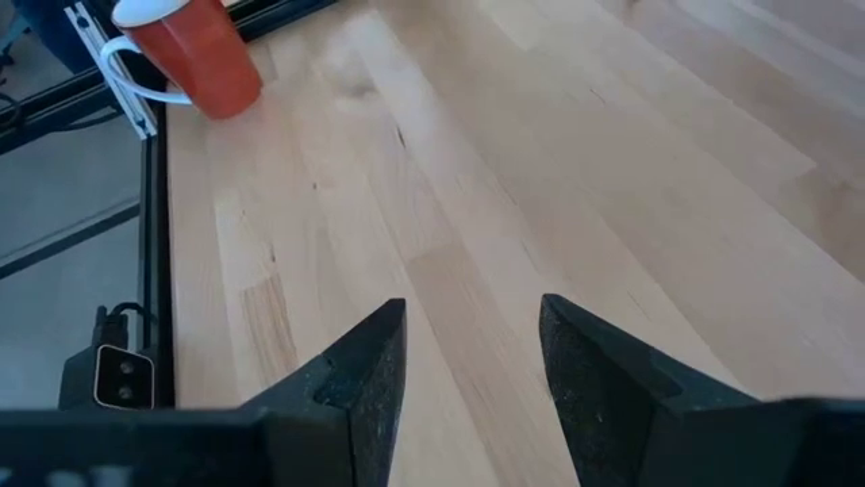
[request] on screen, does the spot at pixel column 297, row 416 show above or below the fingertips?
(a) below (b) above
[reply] (a) below
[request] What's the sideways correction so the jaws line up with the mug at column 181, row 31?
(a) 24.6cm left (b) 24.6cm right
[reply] (a) 24.6cm left
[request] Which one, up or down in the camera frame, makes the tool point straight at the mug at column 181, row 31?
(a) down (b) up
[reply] (b) up
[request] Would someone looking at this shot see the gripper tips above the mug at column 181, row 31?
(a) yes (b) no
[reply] (b) no
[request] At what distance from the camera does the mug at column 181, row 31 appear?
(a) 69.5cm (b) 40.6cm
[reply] (b) 40.6cm
